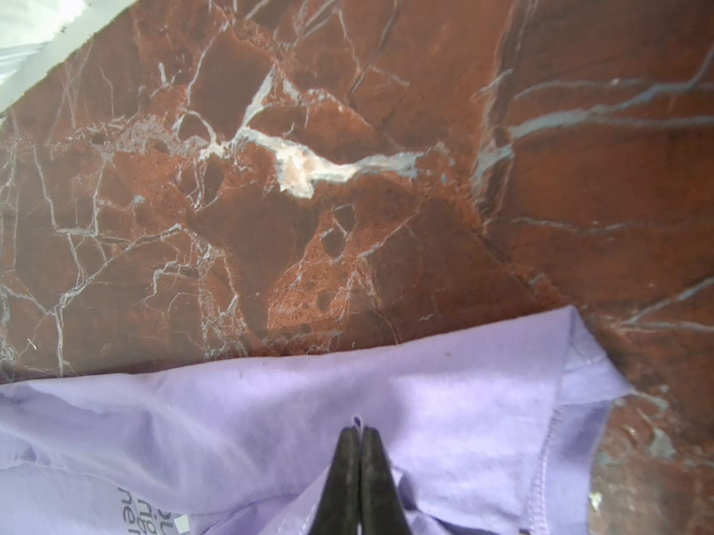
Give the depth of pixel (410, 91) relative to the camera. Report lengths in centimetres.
Close to 11.3 centimetres.

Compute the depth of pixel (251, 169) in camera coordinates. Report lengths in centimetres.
14.3 centimetres, roughly.

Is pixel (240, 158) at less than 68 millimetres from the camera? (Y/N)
N

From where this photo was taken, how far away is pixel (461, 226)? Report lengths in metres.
Roughly 0.113 metres.

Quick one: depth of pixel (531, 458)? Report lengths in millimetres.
Roughly 107 millimetres.

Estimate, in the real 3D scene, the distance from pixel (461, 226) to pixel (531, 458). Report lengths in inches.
It comes to 3.2 inches.

